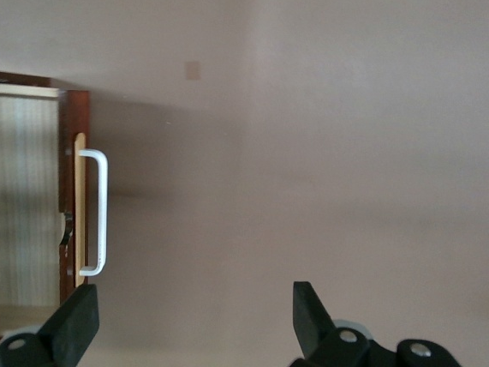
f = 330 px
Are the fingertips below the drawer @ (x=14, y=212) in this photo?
Yes.
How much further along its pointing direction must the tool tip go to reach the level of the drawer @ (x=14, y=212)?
283mm in the pointing direction.
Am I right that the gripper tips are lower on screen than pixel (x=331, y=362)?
No.
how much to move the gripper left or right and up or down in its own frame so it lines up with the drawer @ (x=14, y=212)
It's 264mm left and 58mm down in the gripper's frame.
